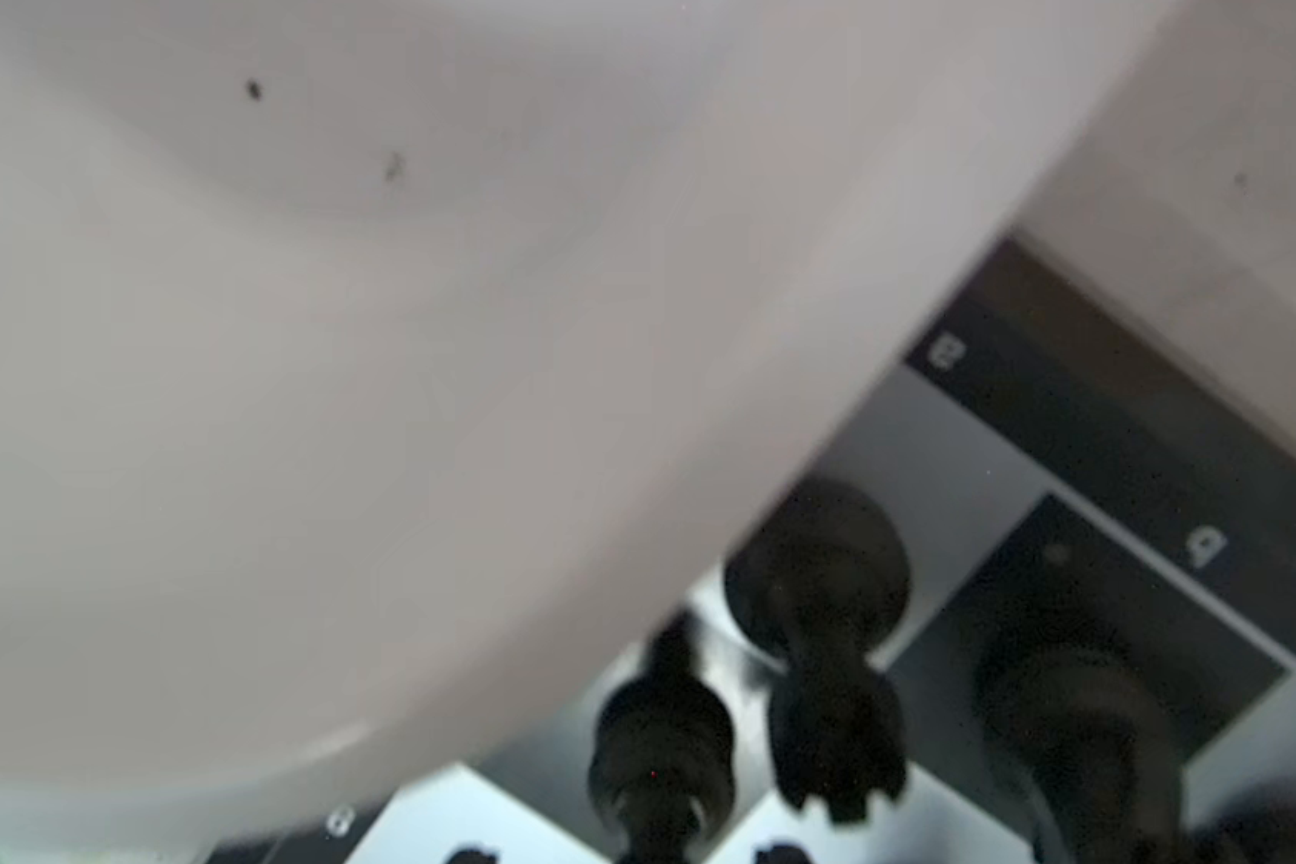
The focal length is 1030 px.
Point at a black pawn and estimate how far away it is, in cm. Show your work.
Pixel: (667, 726)
Opposite edges: (591, 796), (732, 796)
Apparent span = 732 − 591 = 141 px
True span ≈ 1.5 cm
Distance from the camera = focal length × true span ÷ apparent span = 1030 × 1.5 ÷ 141 = 11.0 cm
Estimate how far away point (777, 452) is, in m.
0.048
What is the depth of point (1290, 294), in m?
0.108
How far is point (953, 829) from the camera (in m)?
0.113
